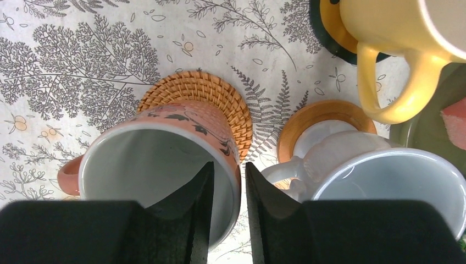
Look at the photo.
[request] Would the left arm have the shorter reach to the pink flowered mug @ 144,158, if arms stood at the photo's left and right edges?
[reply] yes
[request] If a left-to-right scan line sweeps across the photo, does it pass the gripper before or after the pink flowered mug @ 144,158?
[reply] after
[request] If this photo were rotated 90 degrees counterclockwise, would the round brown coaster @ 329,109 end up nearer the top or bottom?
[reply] top
